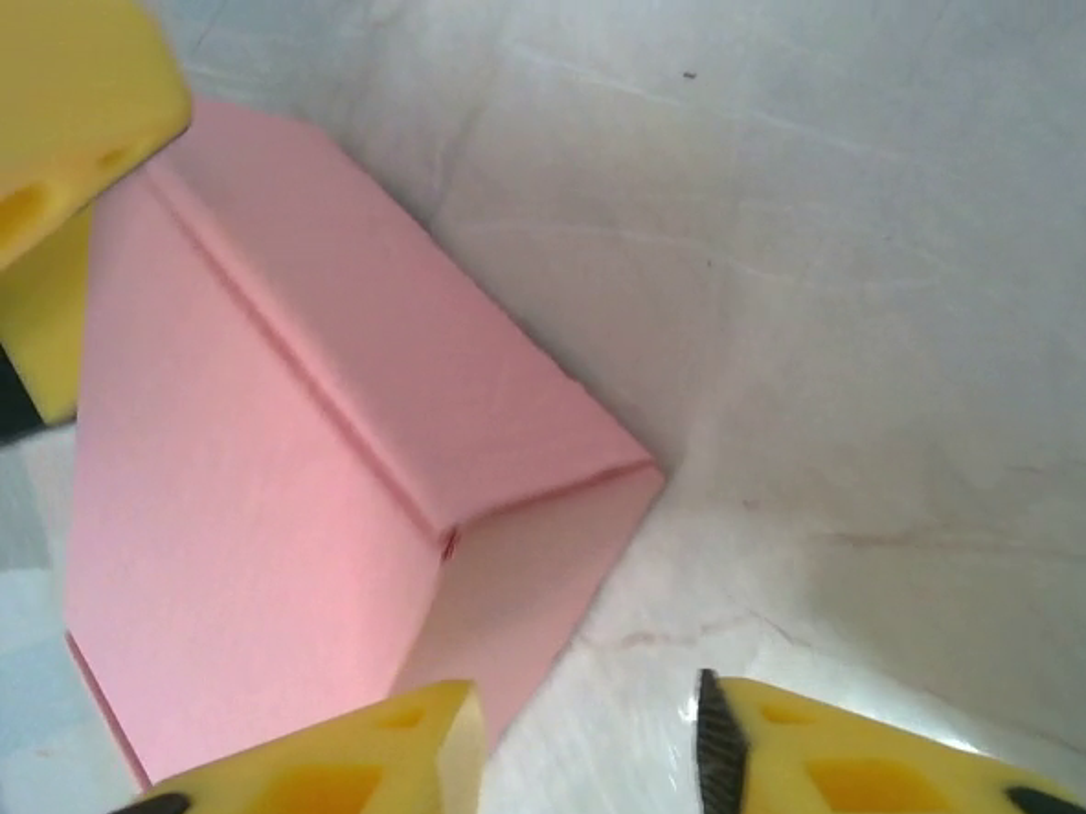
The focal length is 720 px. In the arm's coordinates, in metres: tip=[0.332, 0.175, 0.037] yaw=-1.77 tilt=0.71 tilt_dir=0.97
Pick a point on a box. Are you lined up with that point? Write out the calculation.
Box: at (276, 478)
Going straight down, the gripper lands at: (704, 632)
Offset right in the picture ~ -0.040 m
Offset up in the picture ~ 0.029 m
Picture right, in the arm's axes = (cos(yaw), sin(yaw)) = (cos(-1.77), sin(-1.77)) = (-0.198, -0.980)
Picture up, in the arm's axes = (-sin(yaw), cos(yaw)) = (0.980, -0.198)
Move = offset right * picture right + offset up * picture up = -0.040 * (-0.198, -0.980) + 0.029 * (0.980, -0.198) = (0.036, 0.033) m
New position = tip + move = (0.332, 0.175) + (0.036, 0.033) = (0.368, 0.208) m
Distance to move = sqrt(0.036**2 + 0.033**2) = 0.049 m
Lined up (within 0.02 m)? 0.049 >= 0.02, so no
